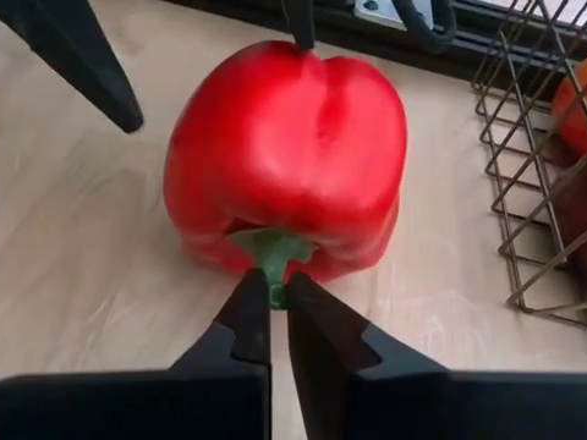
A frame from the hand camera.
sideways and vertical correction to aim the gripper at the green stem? I'd say 0.2 cm to the left and 0.9 cm up.
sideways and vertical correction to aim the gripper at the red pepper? I'd say 0.0 cm to the right and 3.6 cm up.
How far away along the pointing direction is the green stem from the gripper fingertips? Something like 0.7 cm.
